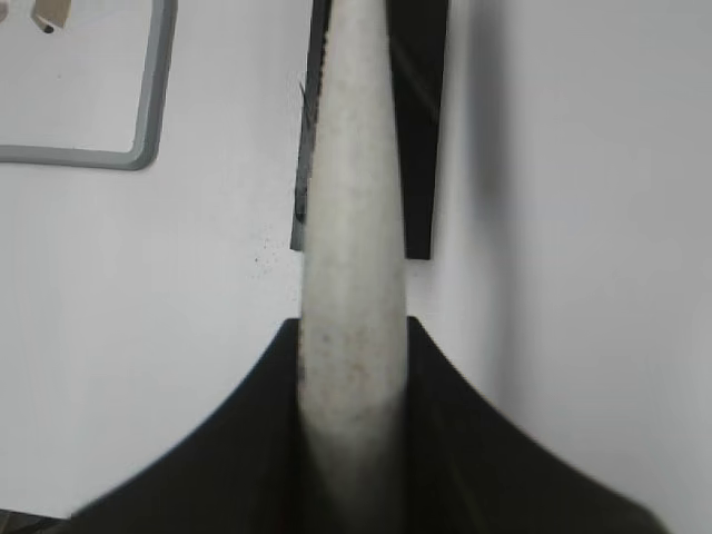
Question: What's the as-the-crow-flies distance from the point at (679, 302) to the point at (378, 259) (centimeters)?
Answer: About 25.2 cm

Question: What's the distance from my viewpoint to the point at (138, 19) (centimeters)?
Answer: About 32.9 cm

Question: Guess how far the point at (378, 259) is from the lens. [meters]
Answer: About 0.089 m

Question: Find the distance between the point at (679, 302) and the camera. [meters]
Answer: About 0.281 m

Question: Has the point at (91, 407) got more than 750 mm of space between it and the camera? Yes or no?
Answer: No

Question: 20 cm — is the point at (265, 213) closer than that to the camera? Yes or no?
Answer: No

